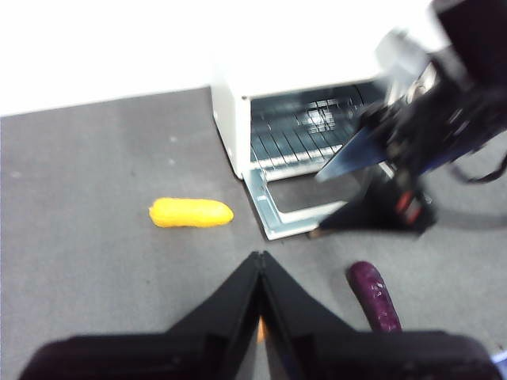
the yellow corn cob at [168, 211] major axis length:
14 cm.
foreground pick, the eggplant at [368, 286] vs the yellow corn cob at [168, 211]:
The eggplant.
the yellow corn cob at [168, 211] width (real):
4 cm.
